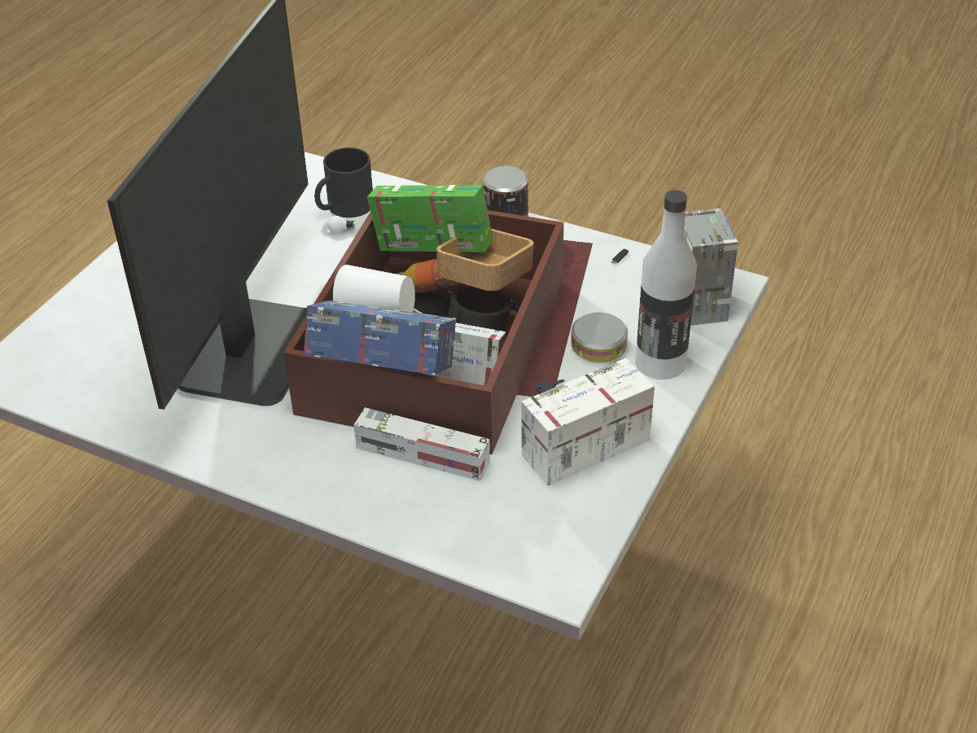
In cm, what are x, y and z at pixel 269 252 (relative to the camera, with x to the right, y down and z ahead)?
(-36.5, -19.0, 225.3)

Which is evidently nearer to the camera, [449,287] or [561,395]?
[561,395]

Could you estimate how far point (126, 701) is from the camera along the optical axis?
7.694 feet

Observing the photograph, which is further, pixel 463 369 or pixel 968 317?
pixel 968 317

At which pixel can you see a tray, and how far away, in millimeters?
(487, 264), 1973 millimeters

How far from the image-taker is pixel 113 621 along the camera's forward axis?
2474 millimetres

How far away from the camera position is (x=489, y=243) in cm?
206.9

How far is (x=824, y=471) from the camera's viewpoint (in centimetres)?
272.4

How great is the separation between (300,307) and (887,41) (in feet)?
8.401

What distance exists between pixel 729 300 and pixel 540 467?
443 mm

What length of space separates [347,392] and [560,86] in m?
2.172

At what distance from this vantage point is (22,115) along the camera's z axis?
3795 millimetres

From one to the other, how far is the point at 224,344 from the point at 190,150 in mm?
382

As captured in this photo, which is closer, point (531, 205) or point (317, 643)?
point (317, 643)

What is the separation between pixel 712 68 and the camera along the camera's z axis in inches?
154.48

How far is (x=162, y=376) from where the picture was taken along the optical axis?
1.763 meters

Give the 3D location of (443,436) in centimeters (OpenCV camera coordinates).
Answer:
(-6.2, 9.5, 185.5)

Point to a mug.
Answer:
(346, 182)

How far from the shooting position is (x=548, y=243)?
2.056 metres
